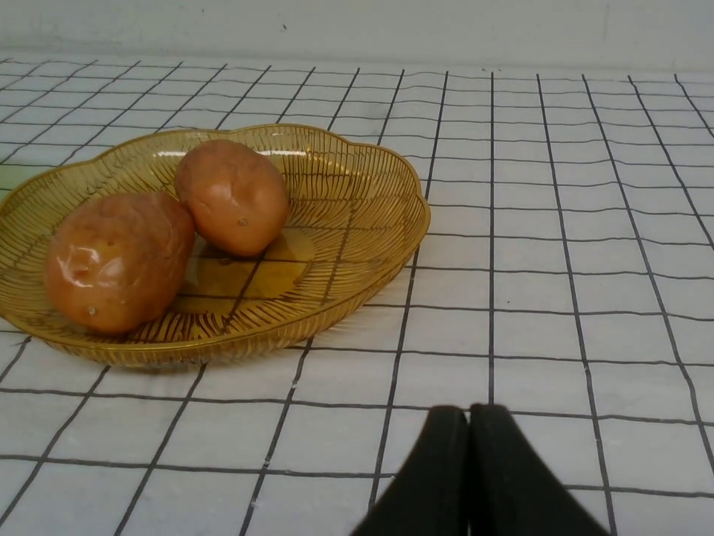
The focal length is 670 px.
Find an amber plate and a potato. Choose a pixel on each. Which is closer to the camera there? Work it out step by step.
Amber plate: pixel (255, 304), depth ~ 38.3 cm
Potato: pixel (123, 240), depth ~ 32.9 cm
Compare the depths: 32.9 < 38.3
Closer to the camera: potato
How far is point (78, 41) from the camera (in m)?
0.763
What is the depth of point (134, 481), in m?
0.283
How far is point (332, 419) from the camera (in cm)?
31.2
